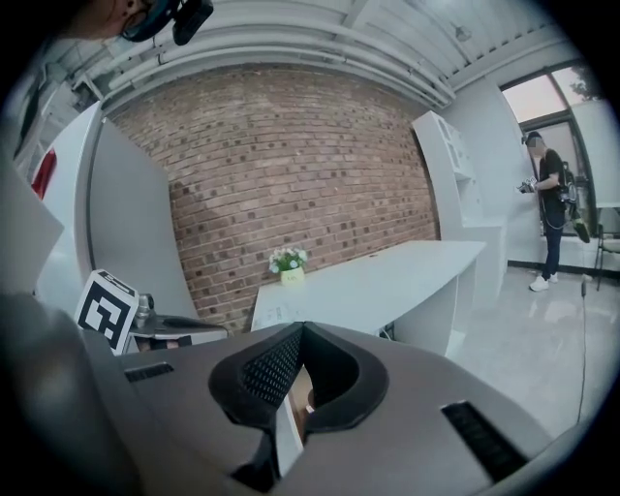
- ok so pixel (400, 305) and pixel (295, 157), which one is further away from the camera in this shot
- Pixel (295, 157).
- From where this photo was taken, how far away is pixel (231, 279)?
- Approx. 29.9 in.
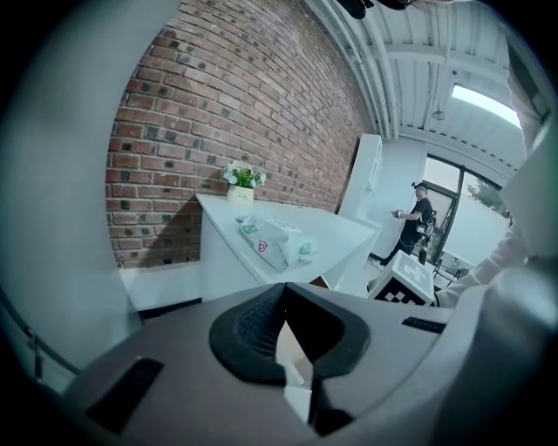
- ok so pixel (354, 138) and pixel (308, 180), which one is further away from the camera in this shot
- Pixel (354, 138).
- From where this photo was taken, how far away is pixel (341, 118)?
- Approx. 42.8 in.
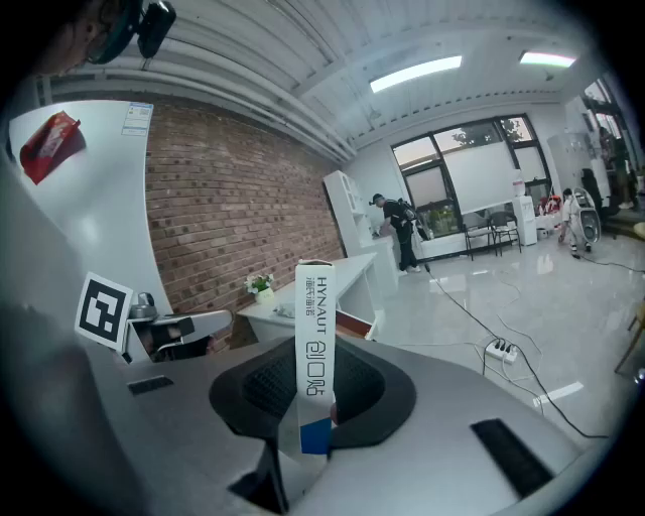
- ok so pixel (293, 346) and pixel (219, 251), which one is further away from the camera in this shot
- Pixel (219, 251).
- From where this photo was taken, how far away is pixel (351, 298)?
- Approx. 52.3 in.
